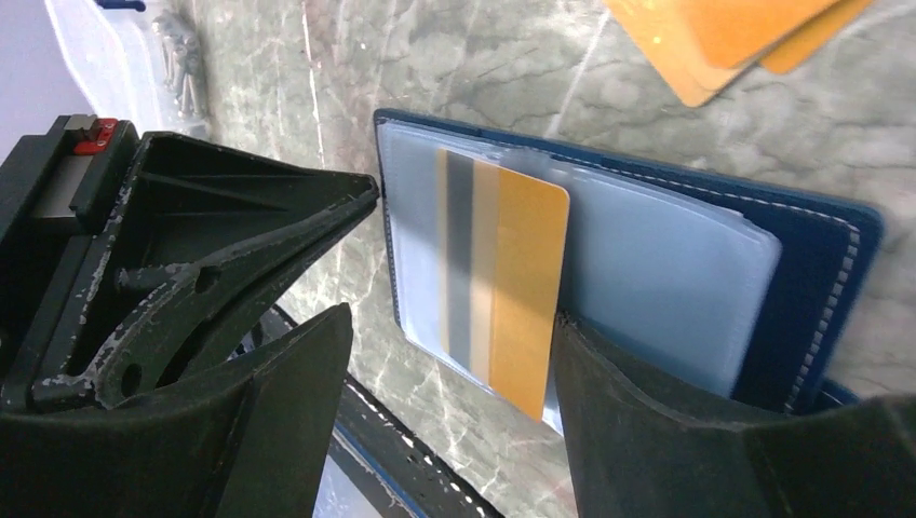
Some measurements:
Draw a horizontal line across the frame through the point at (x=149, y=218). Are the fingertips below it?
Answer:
Yes
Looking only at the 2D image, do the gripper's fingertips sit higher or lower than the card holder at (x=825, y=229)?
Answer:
Lower
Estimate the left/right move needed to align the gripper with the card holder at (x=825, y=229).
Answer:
Right by 0.078 m
